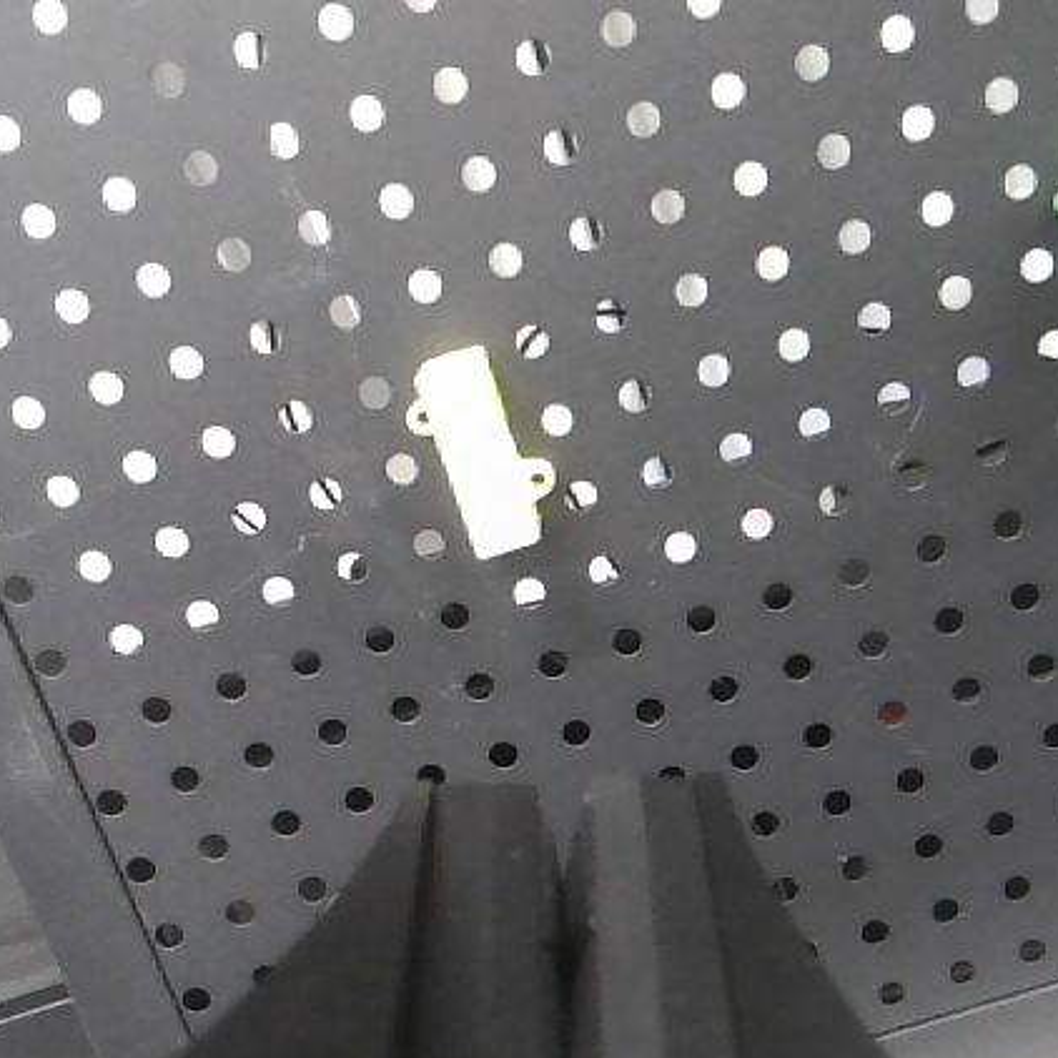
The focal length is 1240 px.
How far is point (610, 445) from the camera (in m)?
0.238
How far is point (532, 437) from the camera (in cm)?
23.7
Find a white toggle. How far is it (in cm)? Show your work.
Location: (485, 450)
Edges: (434, 356), (531, 545)
Span in the image = √((531 - 434)² + (545 - 356)²) = 212 px
Physical span ≈ 3.8 cm
Depth = focal length · physical span / span in the image = 1240 · 3.8 / 212 = 22.2 cm
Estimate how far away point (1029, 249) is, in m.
0.231
